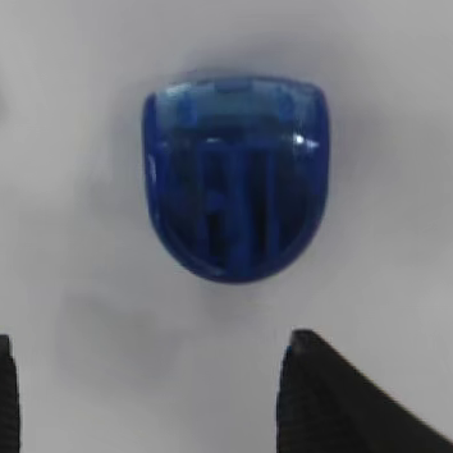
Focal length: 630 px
The width of the blue pencil sharpener is 3.7 centimeters.
The estimated depth of the blue pencil sharpener from the camera is 12.5 centimeters.
